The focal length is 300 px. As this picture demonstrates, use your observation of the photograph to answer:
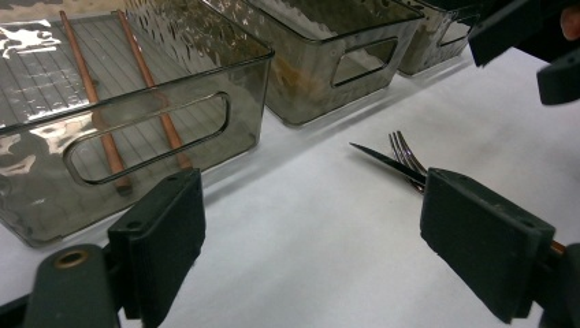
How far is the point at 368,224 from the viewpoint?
0.197 meters

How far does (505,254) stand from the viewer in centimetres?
6.7

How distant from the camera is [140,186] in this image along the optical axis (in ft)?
0.551

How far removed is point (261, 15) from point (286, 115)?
77 millimetres

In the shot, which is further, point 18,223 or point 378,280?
point 378,280

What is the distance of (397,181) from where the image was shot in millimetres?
229

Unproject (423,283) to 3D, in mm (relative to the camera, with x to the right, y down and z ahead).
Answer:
(79, 71, 175)

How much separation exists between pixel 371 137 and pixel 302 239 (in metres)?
0.124

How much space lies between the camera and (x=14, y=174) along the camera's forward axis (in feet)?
0.387

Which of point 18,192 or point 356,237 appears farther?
point 356,237

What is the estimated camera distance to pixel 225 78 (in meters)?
0.159

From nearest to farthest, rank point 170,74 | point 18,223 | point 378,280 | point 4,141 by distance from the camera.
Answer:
point 4,141 < point 18,223 < point 378,280 < point 170,74

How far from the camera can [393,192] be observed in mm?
221

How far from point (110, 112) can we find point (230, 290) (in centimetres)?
10.3

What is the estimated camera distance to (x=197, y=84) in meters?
0.148

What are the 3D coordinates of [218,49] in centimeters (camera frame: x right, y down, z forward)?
(-5.3, -8.5, 21.9)

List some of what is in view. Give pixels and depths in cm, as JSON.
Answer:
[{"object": "fork tines", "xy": [405, 151], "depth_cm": 24.6}]

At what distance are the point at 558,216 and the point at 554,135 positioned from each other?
132 mm
